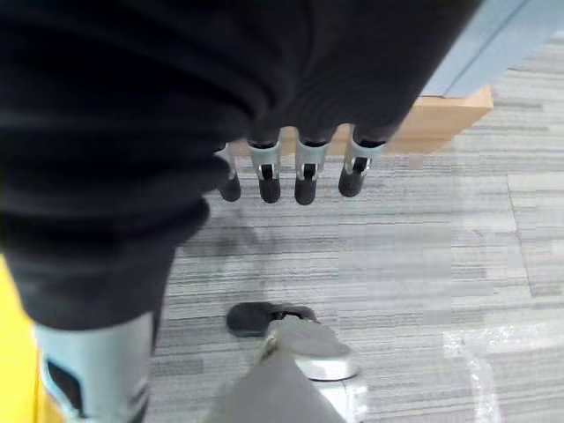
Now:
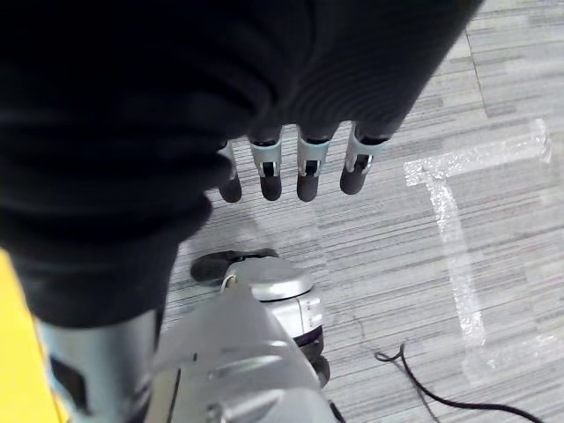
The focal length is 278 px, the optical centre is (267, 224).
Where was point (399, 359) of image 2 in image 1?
out of view
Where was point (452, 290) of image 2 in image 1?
out of view
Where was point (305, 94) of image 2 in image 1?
on the gripper
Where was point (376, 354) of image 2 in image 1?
out of view
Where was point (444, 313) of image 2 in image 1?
out of view
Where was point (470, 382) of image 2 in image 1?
out of view
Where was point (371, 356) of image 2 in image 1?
out of view
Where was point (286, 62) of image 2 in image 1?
on the gripper
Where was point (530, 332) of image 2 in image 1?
out of view
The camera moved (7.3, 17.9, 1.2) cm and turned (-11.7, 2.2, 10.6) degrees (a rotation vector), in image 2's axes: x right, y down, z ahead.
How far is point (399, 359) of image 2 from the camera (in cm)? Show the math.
Match in image 1: out of view, so can't triangulate
Depth by eye ≈ 65.3 cm
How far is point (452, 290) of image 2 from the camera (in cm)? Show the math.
Match in image 1: out of view, so can't triangulate
Depth by eye ≈ 66.6 cm
